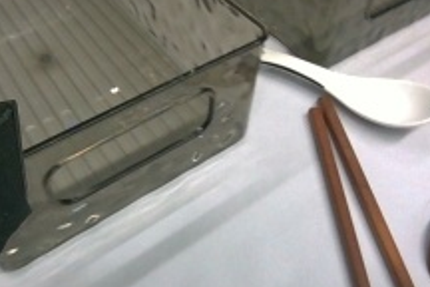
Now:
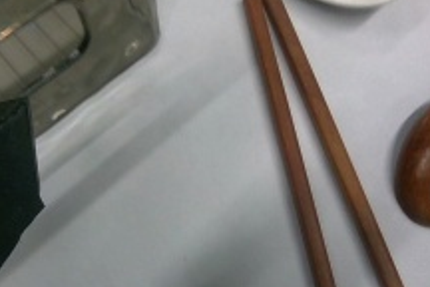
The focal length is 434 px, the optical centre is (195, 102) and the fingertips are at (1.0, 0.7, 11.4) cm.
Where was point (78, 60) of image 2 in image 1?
[200, 135]
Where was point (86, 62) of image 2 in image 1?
[203, 138]
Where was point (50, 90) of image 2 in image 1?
[174, 155]
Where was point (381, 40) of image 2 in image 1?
[414, 155]
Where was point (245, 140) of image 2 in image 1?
[310, 213]
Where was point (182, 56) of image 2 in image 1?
[261, 148]
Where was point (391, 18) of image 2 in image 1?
[421, 139]
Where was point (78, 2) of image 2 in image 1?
[213, 95]
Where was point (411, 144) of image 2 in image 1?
out of view
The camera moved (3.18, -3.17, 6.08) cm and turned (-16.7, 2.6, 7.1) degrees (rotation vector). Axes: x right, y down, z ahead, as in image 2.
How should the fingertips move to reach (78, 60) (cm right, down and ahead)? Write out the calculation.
Same point in image 1: (200, 135)
Lens distortion: small
Corrected for the turn = (200, 135) rotated by (16.7, -2.6, -7.1) degrees = (176, 8)
Disparity in x = 176 − 78 = 98 px
Pixels from centre = 176 − 195 = -19 px
Depth = (focal length × move right − pixels from centre × move ahead) ÷ disparity = (434 × 3.18 − (-19) × 6.08) ÷ 98 = (1380.12 − (-115.52)) ÷ 98 = 1495.64 ÷ 98 = 15.3 cm
Right of the camera = (x − centre x) × depth ÷ focal length = (78 − 195) × 15.3 ÷ 434 = -4.1 cm
Down from the camera = (y − centre y) × depth ÷ focal length = (60 − 102) × 15.3 ÷ 434 = -1.5 cm
From the fingertips = (right, down, depth) − fingertips = (-4.1, -1.5, 15.3) − (1.0, 0.7, 11.4) = (-5.1, -2.2, 3.9) cm
Between the fingers? no
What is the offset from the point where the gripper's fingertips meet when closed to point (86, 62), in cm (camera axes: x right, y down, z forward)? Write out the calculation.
Same point in image 1: (203, 138)
Lens distortion: small
Corrected for the turn = (203, 138) rotated by (16.7, -2.6, -7.1) degrees = (180, 10)
Disparity in x = 180 − 86 = 94 px
Pixels from centre = 180 − 195 = -15 px
Depth = (focal length × move right − pixels from centre × move ahead) ÷ disparity = (434 × 3.18 − (-15) × 6.08) ÷ 94 = (1380.12 − (-91.2)) ÷ 94 = 1471.32 ÷ 94 = 15.7 cm
Right of the camera = (x − centre x) × depth ÷ focal length = (86 − 195) × 15.7 ÷ 434 = -3.9 cm
Down from the camera = (y − centre y) × depth ÷ focal length = (62 − 102) × 15.7 ÷ 434 = -1.4 cm
From the fingertips = (right, down, depth) − fingertips = (-3.9, -1.4, 15.7) − (1.0, 0.7, 11.4) = (-4.9, -2.1, 4.3) cm
Between the fingers? no
